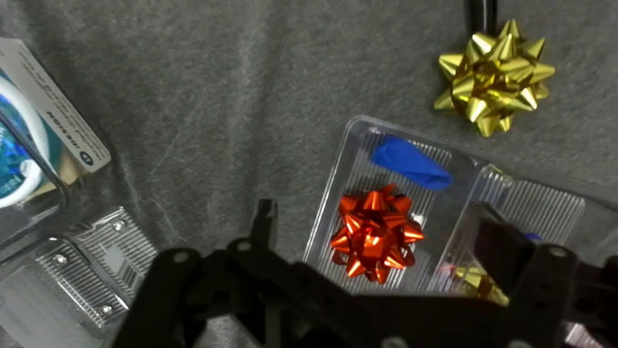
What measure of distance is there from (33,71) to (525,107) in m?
0.296

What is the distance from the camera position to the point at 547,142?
25.8 cm

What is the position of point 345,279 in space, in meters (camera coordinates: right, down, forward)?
(0.029, 0.081, 0.279)

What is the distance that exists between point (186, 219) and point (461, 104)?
20.7cm

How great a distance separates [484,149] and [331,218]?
12.2 centimetres

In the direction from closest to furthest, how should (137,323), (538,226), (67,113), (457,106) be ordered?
(137,323) < (67,113) < (457,106) < (538,226)

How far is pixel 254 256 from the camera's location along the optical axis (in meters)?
0.110

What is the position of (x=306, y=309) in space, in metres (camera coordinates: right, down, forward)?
(0.000, 0.031, 0.081)

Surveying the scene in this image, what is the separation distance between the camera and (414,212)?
0.862ft

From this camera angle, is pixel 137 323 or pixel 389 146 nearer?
pixel 137 323

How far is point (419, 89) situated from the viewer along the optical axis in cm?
24.3

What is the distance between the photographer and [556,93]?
9.80 inches

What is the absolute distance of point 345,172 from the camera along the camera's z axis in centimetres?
25.5

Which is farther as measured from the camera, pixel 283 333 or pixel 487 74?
pixel 487 74

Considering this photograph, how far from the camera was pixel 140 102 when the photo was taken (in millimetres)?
232

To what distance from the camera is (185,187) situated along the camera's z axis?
0.251m

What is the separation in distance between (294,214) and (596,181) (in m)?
0.225

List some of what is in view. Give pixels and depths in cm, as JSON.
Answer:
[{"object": "blue scrap", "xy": [410, 162], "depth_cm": 23.9}, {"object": "gold bow", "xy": [495, 80], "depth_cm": 22.1}, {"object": "shiny red bow", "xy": [375, 237], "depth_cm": 23.4}]
